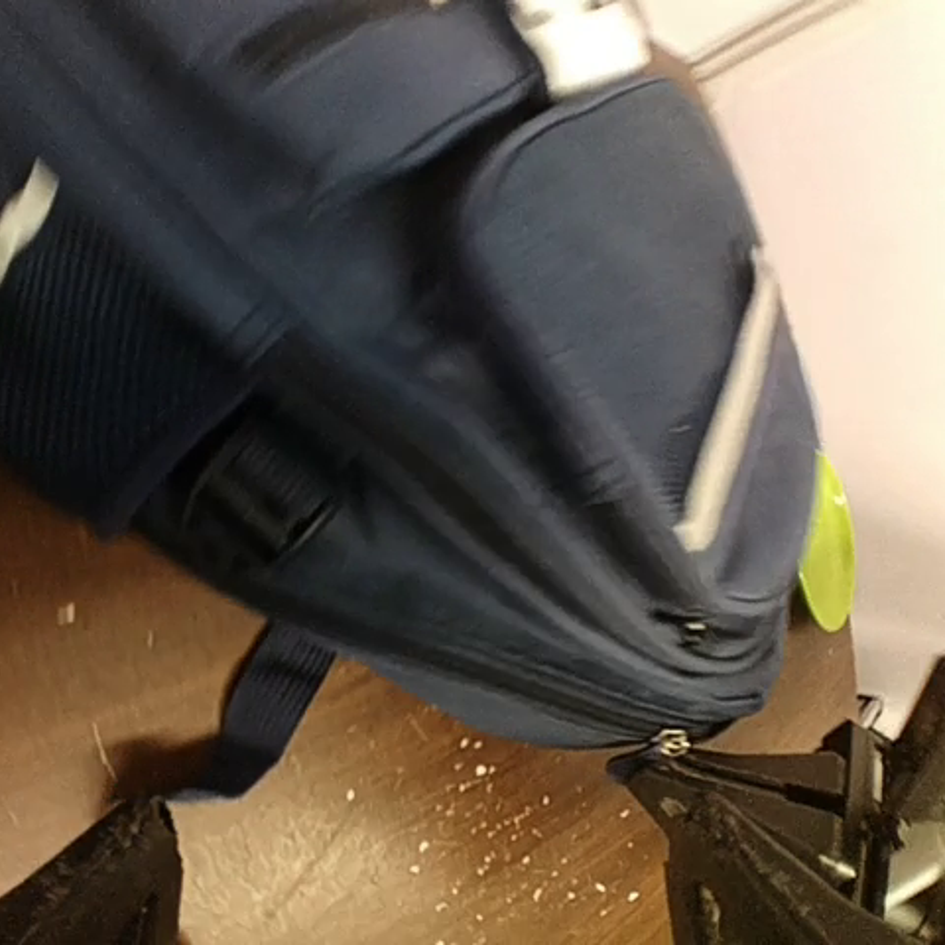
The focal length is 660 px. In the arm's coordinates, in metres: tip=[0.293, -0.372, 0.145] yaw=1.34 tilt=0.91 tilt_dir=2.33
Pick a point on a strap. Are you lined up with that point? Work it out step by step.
Strap: at (276, 684)
Spot straight below the gripper: (192, 751)
Offset right in the image ~ 0.027 m
Offset up in the image ~ 0.024 m
Image right, in the arm's axes = (cos(yaw), sin(yaw)) = (cos(1.34), sin(1.34)) = (0.229, 0.973)
Image up, in the arm's axes = (-sin(yaw), cos(yaw)) = (-0.973, 0.229)
Move = offset right * image right + offset up * image up = 0.027 * (0.229, 0.973) + 0.024 * (-0.973, 0.229) = (-0.017, 0.032) m
Goal = tip + move = (0.293, -0.372) + (-0.017, 0.032) = (0.276, -0.340) m
Length of the move = sqrt((-0.017)**2 + 0.032**2) = 0.036 m
Lined up (within 0.02 m)? 0.036 >= 0.02, so no
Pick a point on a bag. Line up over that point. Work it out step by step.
Bag: at (359, 304)
Spot straight below the gripper: (192, 751)
Offset right in the image ~ -0.006 m (measured parallel to the ground, though from here the point appears right of the landing spot)
Offset up in the image ~ 0.099 m
Image right, in the arm's axes = (cos(yaw), sin(yaw)) = (cos(1.34), sin(1.34)) = (0.229, 0.973)
Image up, in the arm's axes = (-sin(yaw), cos(yaw)) = (-0.973, 0.229)
Move = offset right * image right + offset up * image up = -0.006 * (0.229, 0.973) + 0.099 * (-0.973, 0.229) = (-0.098, 0.017) m
Goal = tip + move = (0.293, -0.372) + (-0.098, 0.017) = (0.195, -0.355) m
Length of the move = sqrt((-0.098)**2 + 0.017**2) = 0.099 m
Lined up before the move (within 0.02 m)? 0.099 >= 0.02, so no
